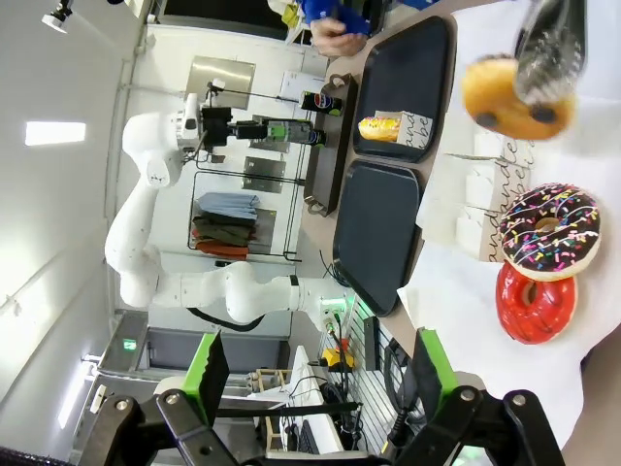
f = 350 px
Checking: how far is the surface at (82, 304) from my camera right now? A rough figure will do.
3.08 m

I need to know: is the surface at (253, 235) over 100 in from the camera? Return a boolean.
true

